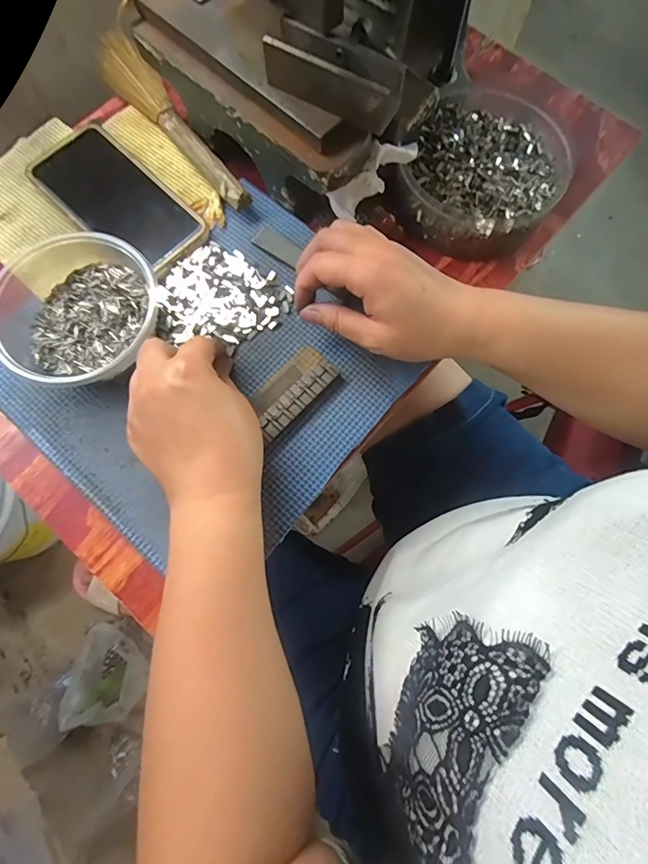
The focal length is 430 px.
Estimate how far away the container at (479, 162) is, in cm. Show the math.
Edge pixels: (528, 102), (438, 252)
Real span across the line of sight ≈ 14.6 cm
Apparent span = √((528 − 438)² + (252 − 102)²) = 175 px
Depth = focal length × real span ÷ apparent span = 430 × 14.6 ÷ 175 = 35.9 cm
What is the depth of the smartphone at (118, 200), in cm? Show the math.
Edge pixels: (58, 146), (180, 258)
Real span across the line of sight ≈ 13.7 cm
Apparent span = √((180 − 58)² + (258 − 146)²) = 166 px
Depth = focal length × real span ÷ apparent span = 430 × 13.7 ÷ 166 = 35.5 cm
